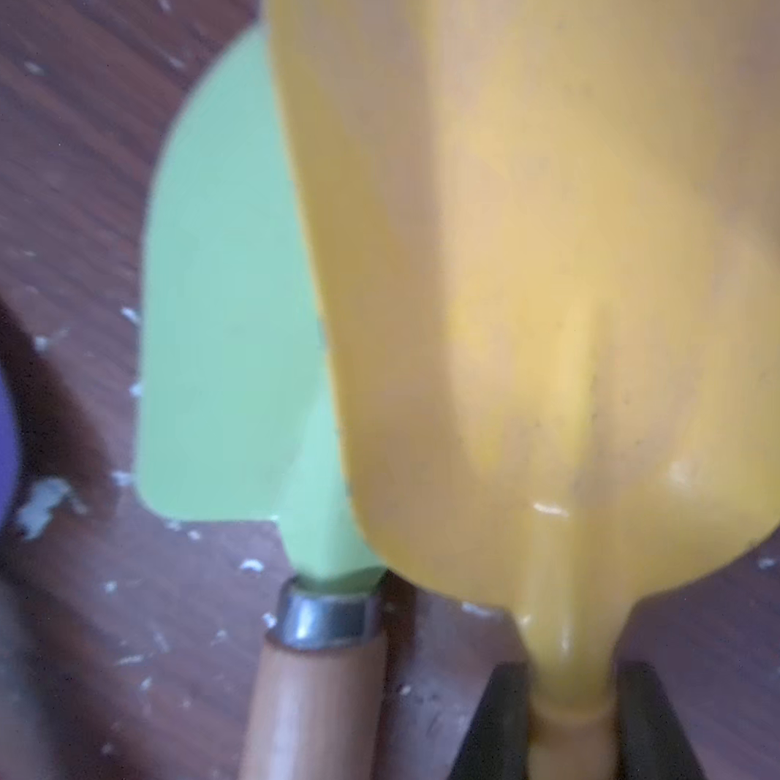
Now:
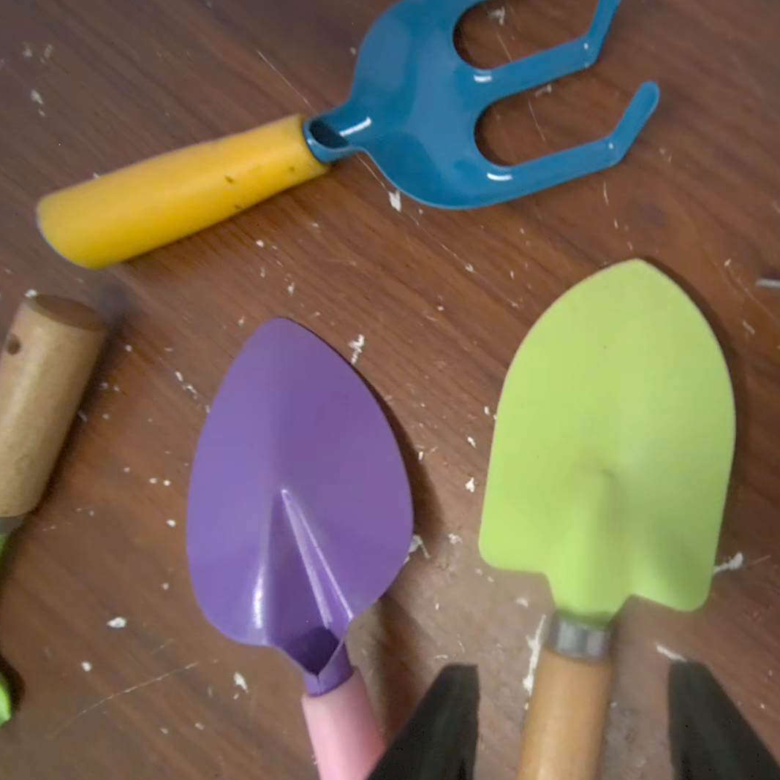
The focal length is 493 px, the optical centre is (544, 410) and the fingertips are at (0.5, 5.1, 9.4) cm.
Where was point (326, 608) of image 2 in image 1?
out of view
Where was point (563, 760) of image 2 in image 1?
out of view
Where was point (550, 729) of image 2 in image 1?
[273, 769]
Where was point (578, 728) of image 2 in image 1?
[321, 760]
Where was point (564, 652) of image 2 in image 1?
[296, 643]
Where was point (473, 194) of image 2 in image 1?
out of view
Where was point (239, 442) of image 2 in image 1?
out of view
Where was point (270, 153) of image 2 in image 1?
out of view
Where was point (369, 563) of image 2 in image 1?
out of view
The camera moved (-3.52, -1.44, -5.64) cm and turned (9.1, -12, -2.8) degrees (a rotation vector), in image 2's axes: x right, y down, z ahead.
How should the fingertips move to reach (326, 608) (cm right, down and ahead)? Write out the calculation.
In image 1: out of view, so can't triangulate
Depth: about 16.1 cm
Right of the camera: about -7.2 cm
Down from the camera: about 6.0 cm
Offset = (right, down, depth) - fingertips = (-7.2, 6.0, 16.1) - (0.5, 5.1, 9.4) = (-7.7, 0.9, 6.7) cm
Is that point where the fingertips would close? no
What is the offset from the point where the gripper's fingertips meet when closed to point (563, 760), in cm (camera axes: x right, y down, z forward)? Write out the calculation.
In image 1: out of view, so can't triangulate
Depth: about 15.2 cm
Right of the camera: about 0.5 cm
Down from the camera: about 10.1 cm
Offset = (right, down, depth) - fingertips = (0.5, 10.1, 15.2) - (0.5, 5.1, 9.4) = (0.0, 5.0, 5.8) cm
Is that point where the fingertips would close? no
